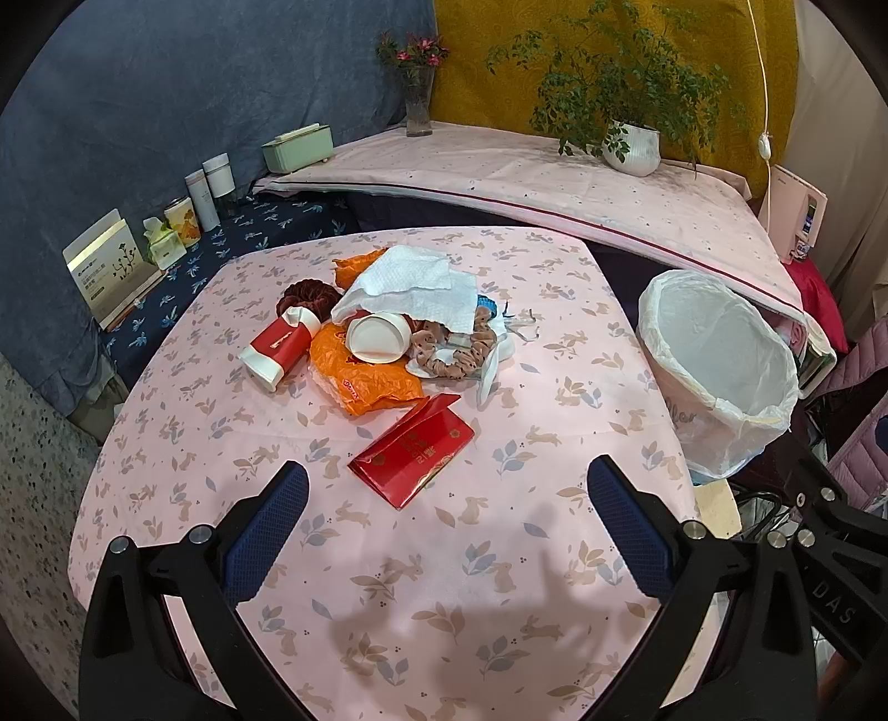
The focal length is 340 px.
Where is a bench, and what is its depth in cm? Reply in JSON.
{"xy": [389, 583], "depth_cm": 20.0}
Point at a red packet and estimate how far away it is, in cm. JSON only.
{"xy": [414, 458], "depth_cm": 25.9}
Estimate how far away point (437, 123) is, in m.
1.149
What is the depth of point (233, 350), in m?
0.380
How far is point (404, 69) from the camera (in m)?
0.864
